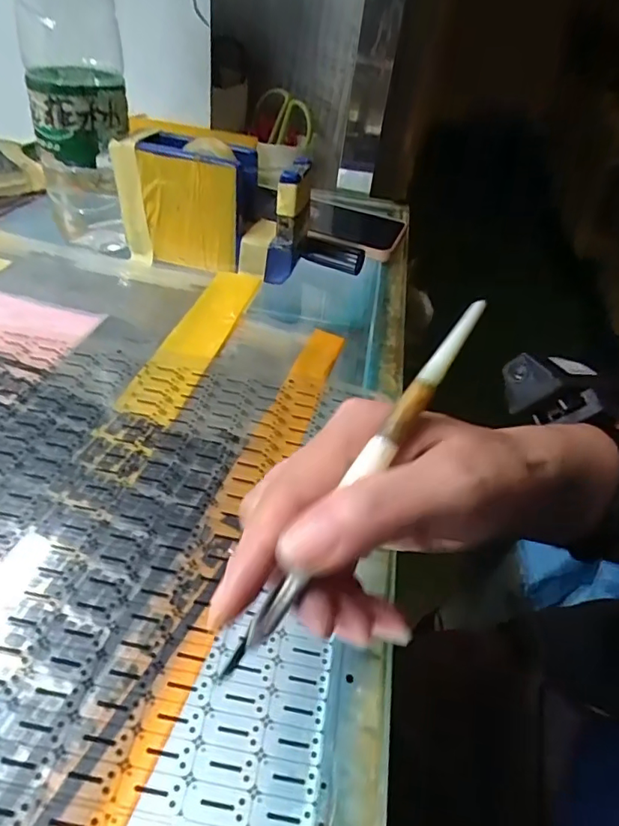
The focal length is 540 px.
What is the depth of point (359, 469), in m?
0.177
